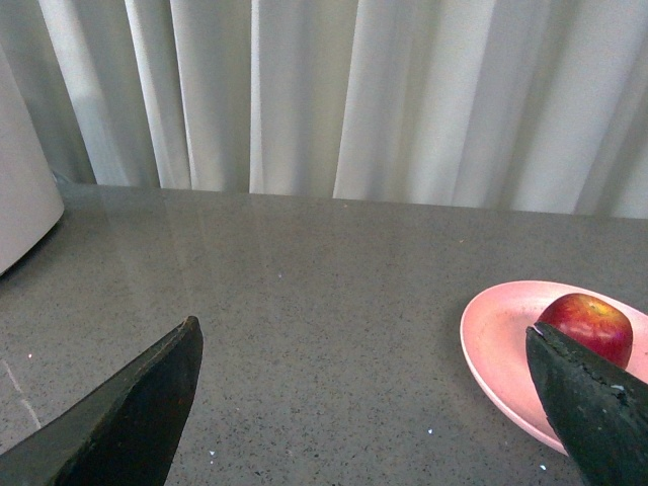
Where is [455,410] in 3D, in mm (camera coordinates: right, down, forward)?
(118, 144, 360)

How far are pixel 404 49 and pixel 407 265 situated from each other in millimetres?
323

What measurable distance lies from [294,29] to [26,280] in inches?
19.89

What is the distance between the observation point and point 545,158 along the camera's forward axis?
0.66 m

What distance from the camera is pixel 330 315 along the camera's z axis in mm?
466

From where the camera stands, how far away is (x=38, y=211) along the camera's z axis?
1.886ft

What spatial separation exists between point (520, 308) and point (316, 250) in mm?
275

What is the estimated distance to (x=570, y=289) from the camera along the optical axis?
0.47m

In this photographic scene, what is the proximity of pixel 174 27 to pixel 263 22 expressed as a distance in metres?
0.13

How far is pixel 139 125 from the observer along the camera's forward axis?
2.393ft

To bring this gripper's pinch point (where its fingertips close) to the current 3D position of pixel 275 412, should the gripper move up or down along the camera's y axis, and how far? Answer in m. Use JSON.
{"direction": "down", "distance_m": 0.123}

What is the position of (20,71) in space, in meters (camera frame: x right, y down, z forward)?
(-0.510, -0.300, 0.675)

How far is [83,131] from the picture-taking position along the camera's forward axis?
724mm

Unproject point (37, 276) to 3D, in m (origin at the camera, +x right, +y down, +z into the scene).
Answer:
(-0.378, 0.037, 0.531)

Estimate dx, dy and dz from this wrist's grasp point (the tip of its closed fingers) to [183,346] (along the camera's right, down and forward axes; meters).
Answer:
(-0.040, 0.000, -0.012)

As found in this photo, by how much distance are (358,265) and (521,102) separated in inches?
14.36

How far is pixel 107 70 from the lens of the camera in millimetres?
658

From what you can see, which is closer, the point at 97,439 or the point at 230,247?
the point at 97,439

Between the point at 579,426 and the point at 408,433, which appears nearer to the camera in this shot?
the point at 579,426

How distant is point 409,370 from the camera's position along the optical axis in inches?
15.68

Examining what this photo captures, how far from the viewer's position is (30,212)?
55.7cm

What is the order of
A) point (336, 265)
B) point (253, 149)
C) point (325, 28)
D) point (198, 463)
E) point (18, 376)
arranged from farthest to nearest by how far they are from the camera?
point (253, 149) → point (325, 28) → point (336, 265) → point (18, 376) → point (198, 463)

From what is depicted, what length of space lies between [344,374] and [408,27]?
0.49m

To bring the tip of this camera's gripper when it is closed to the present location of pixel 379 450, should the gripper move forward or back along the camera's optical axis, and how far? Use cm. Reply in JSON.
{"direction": "forward", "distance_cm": 22.5}

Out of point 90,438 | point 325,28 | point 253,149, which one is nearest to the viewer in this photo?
point 90,438

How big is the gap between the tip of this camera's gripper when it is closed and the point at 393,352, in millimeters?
333
